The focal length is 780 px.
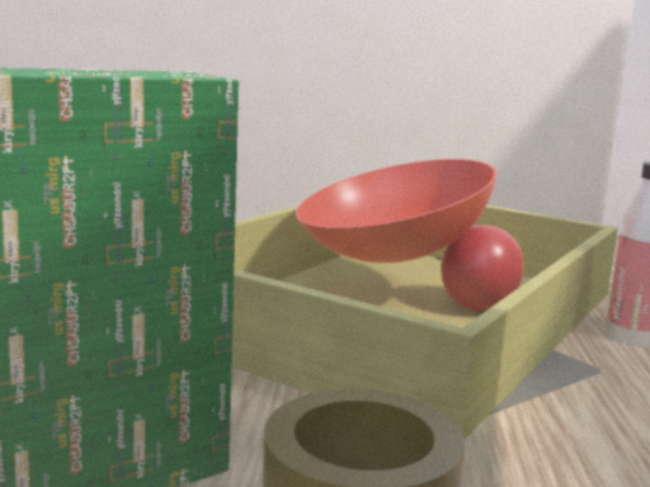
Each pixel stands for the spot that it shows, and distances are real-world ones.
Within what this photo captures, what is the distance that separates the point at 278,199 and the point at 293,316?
2.121 feet

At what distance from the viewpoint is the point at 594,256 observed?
751mm

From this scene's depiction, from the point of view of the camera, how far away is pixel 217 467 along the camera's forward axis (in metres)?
0.463

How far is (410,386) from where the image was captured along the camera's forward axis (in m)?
0.526

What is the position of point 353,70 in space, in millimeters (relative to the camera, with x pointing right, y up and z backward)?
(42, 254, -1146)

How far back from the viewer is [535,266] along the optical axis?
34.17 inches

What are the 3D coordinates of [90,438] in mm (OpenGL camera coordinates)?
(-120, -100, -410)

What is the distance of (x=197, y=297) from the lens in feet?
1.400

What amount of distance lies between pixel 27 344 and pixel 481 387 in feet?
0.966

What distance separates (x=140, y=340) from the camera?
413 millimetres

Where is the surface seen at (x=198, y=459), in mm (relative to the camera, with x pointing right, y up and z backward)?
(-72, -124, -454)

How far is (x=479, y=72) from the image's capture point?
3.728 ft

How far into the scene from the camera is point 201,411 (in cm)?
44.7

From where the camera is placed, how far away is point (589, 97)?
1.135m

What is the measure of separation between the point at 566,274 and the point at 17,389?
0.461 metres
